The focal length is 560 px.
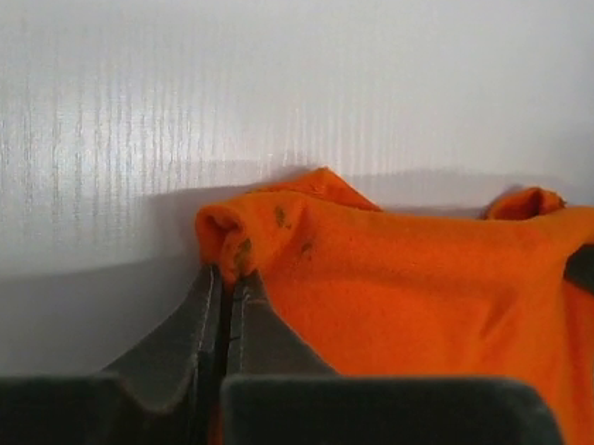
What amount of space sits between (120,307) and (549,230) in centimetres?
17.6

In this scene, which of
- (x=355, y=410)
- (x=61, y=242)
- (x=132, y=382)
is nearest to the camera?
(x=355, y=410)

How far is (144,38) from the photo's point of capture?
12.9cm

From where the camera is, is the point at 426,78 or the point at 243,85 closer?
the point at 243,85

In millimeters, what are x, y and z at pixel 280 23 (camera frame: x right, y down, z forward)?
(-5, -56, 153)

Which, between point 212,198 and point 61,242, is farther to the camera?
point 212,198

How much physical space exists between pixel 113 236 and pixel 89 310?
0.060ft

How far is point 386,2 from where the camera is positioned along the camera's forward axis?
17.9 cm

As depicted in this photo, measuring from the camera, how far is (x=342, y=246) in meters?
0.16

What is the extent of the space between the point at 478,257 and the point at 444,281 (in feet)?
0.06

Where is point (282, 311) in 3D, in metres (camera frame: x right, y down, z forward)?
(-0.004, 0.025, 0.158)

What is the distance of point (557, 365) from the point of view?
27.0 centimetres

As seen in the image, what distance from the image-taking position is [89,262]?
0.13 meters

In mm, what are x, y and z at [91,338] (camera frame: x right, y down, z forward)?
(-49, 28, 130)

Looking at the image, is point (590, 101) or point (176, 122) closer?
point (176, 122)

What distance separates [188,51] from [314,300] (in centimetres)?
7.9

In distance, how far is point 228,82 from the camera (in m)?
0.14

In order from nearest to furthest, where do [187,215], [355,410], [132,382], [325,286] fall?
[355,410], [132,382], [187,215], [325,286]

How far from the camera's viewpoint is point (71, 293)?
125 millimetres

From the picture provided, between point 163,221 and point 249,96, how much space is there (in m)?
0.04

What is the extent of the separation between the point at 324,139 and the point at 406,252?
4.4cm

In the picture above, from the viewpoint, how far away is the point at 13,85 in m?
0.11

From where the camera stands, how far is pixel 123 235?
0.13m
